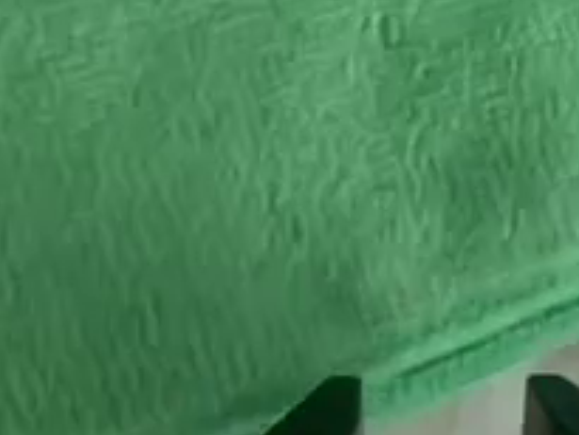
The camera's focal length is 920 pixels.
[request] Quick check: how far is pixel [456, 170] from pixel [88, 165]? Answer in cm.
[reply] 4.9 centimeters.
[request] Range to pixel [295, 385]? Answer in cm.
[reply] 11.9 centimeters.
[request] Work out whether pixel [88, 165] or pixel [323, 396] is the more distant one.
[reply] Pixel [88, 165].
